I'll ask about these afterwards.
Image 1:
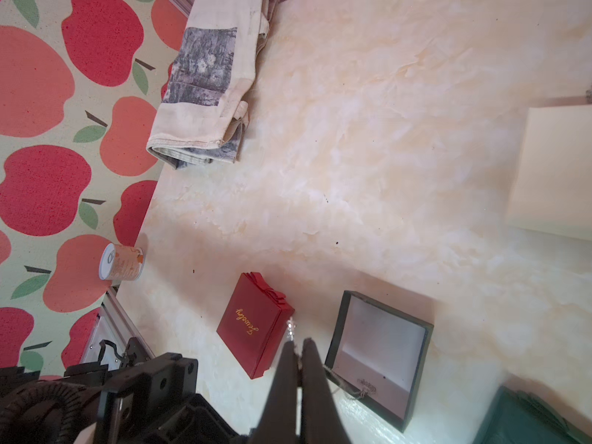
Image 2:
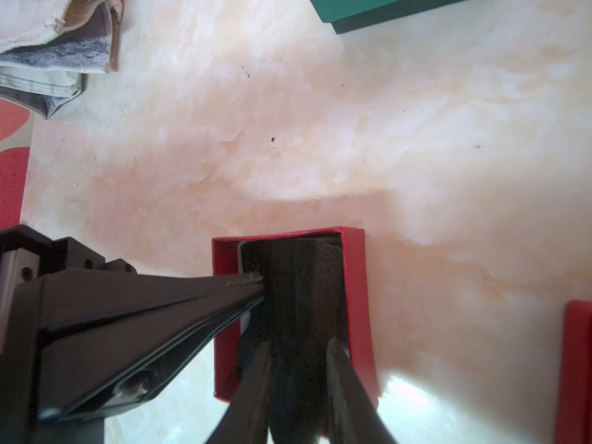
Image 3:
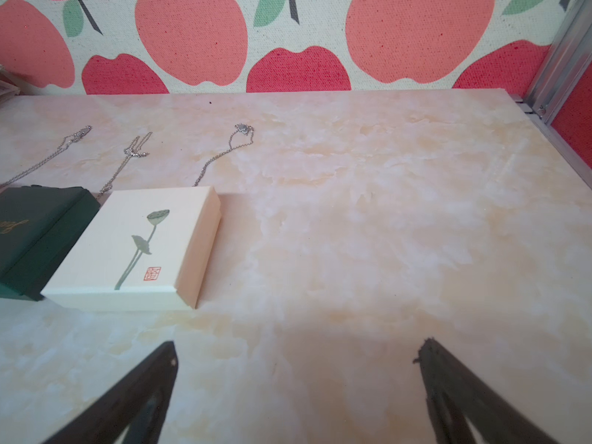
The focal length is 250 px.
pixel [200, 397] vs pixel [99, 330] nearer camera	Pixel [200, 397]
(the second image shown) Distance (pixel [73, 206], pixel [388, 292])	0.402 m
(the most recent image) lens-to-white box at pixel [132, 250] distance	0.168 m
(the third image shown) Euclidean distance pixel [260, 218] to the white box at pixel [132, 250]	0.098 m
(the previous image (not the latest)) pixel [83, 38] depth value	0.269 m
